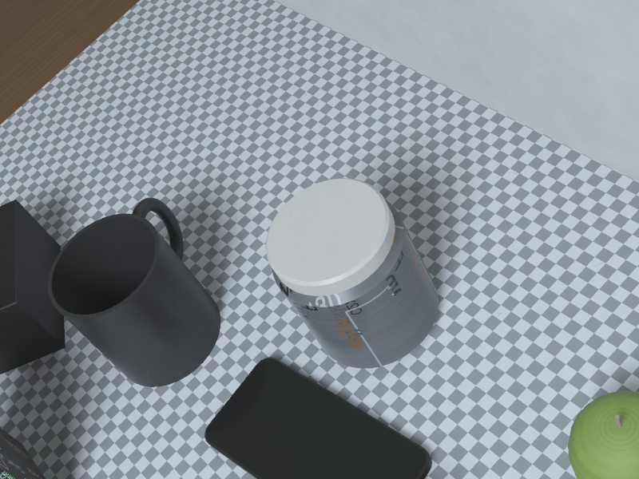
- camera depth of the jar @ (352, 273): 632 millimetres
- the mug @ (154, 314) depth value: 714 millimetres
- camera depth of the phone @ (307, 432): 691 millimetres
- the surface at (332, 156) to the surface at (309, 439) depth separation: 153 millimetres
- the surface at (65, 468) camera depth: 757 millimetres
- estimated depth of the surface at (67, 326): 837 millimetres
